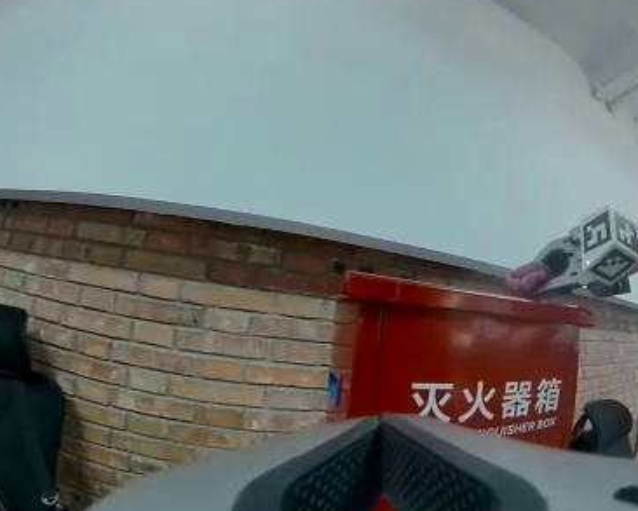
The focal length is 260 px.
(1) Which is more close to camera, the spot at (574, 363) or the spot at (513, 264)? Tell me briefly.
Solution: I'd say the spot at (574, 363).
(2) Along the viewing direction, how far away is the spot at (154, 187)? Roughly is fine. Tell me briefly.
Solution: The spot at (154, 187) sits about 22 inches away.
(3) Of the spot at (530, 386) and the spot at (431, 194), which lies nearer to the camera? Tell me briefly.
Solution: The spot at (530, 386), by the look of it.
